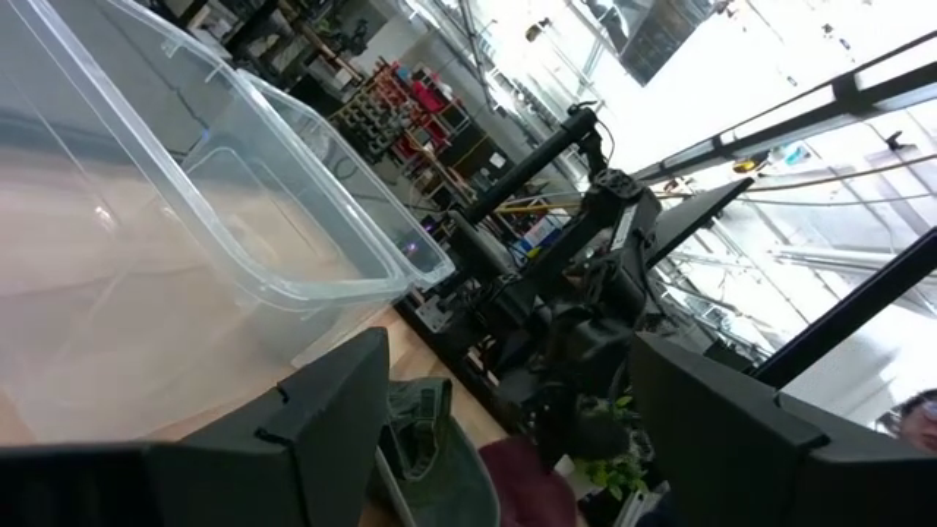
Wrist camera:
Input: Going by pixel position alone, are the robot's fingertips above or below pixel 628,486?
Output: Above
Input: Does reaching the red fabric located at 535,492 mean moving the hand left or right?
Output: Right
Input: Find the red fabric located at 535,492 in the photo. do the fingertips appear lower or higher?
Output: Higher
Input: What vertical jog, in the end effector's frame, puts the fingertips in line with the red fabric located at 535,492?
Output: Down: 33 cm
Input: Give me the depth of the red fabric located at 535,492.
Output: 49 cm
